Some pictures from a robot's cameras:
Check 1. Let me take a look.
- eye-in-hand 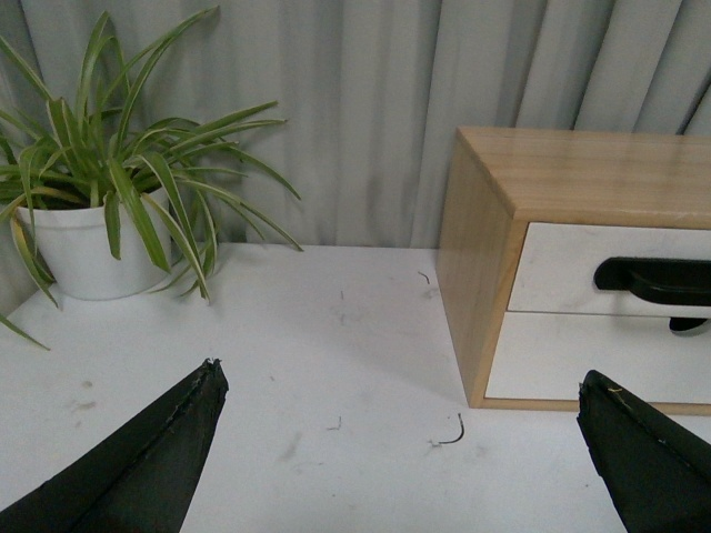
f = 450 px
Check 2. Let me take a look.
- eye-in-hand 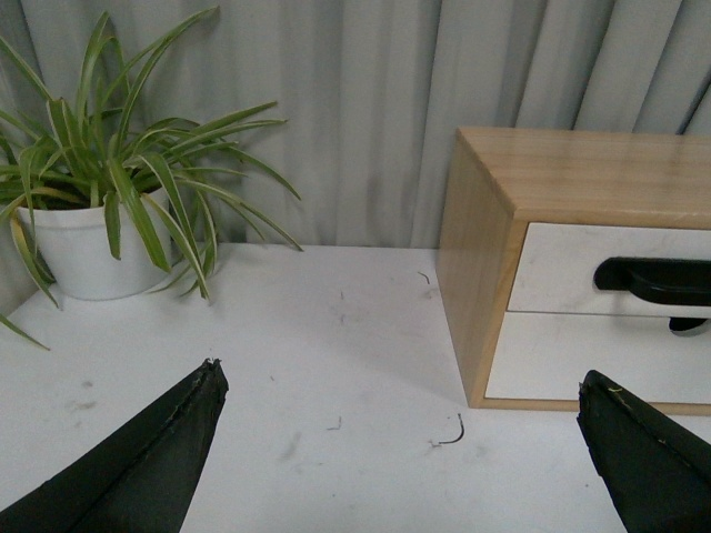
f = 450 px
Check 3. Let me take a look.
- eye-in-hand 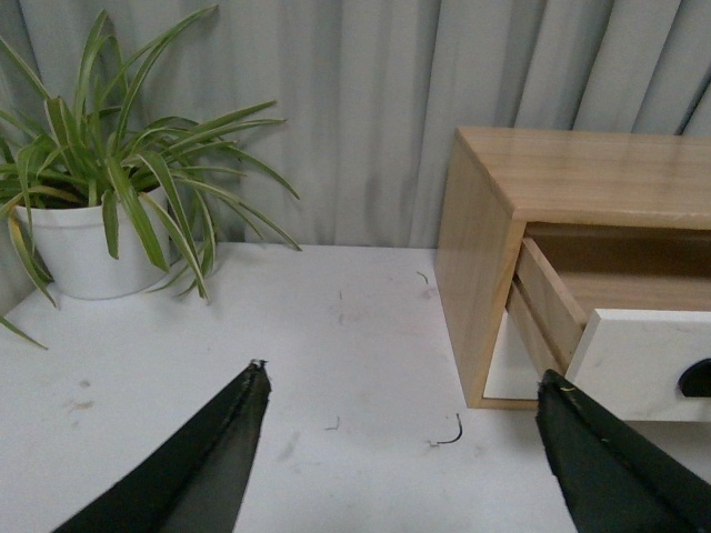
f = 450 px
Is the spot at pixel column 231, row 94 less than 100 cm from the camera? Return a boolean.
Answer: True
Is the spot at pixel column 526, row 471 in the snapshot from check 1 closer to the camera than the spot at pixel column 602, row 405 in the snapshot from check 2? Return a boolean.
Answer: False
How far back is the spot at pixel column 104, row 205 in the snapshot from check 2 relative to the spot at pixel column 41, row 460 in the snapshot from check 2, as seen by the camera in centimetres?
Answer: 6.7
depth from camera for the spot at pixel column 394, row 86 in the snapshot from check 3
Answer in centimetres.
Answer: 56.3
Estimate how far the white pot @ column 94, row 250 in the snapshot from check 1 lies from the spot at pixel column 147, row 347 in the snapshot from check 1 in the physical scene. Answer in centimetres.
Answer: 13.0
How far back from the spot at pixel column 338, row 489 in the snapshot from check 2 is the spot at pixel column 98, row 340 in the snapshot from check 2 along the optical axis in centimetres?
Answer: 14.4
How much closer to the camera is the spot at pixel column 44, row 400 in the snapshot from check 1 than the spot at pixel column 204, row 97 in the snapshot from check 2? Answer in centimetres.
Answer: 15.5
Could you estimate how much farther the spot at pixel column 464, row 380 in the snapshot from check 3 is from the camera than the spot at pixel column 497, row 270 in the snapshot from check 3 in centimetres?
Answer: 8.7
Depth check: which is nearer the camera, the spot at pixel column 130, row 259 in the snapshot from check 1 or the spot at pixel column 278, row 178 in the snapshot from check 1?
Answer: spot at pixel column 130, row 259 in the snapshot from check 1
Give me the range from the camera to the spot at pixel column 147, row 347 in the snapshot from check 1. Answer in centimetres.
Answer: 49.0
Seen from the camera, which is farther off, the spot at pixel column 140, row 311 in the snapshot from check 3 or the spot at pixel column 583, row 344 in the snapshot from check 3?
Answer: spot at pixel column 140, row 311 in the snapshot from check 3
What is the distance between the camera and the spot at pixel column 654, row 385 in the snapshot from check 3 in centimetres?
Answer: 24.9
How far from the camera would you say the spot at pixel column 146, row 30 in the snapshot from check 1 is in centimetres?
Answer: 52.9
